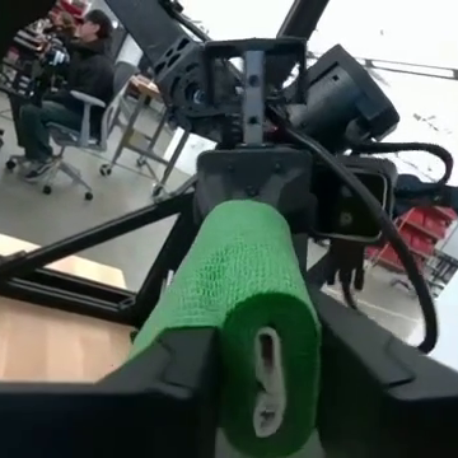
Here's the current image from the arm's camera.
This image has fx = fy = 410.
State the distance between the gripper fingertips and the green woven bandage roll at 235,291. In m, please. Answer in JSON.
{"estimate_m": 0.033}

